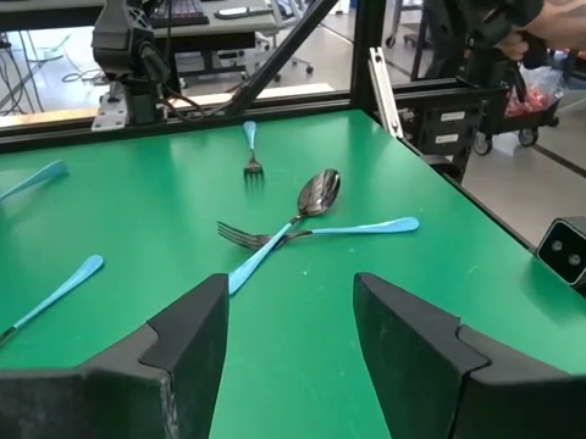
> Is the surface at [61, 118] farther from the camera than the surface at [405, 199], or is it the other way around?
The surface at [61, 118]
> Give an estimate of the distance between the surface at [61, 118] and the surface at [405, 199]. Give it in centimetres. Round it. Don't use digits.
Fifty-six centimetres
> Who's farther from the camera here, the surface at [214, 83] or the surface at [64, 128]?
The surface at [214, 83]
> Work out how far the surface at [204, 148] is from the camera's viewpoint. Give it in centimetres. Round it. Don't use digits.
Fifty-seven centimetres
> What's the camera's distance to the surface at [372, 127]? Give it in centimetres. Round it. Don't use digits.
Sixty-two centimetres
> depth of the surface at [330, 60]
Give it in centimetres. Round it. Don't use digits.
Three hundred seventy-three centimetres
